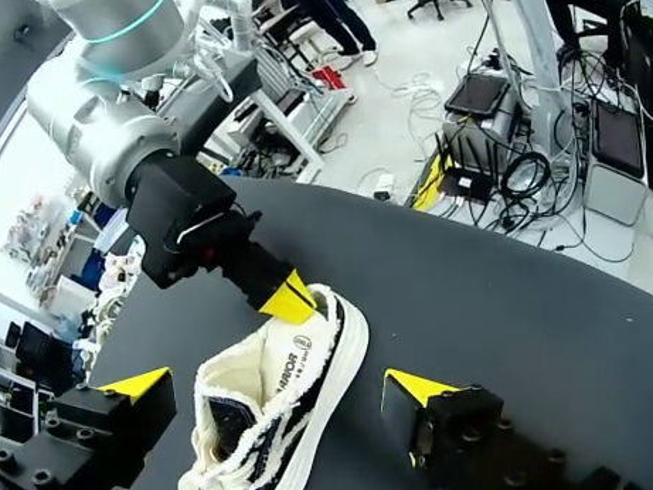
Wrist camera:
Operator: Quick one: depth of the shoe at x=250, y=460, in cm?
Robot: 16.8 centimeters
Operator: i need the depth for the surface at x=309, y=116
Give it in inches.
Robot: 67.4 inches
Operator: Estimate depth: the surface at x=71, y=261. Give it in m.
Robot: 3.107 meters
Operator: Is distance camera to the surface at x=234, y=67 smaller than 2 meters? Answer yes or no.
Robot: yes
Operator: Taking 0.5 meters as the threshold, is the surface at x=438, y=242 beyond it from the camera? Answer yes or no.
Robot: no
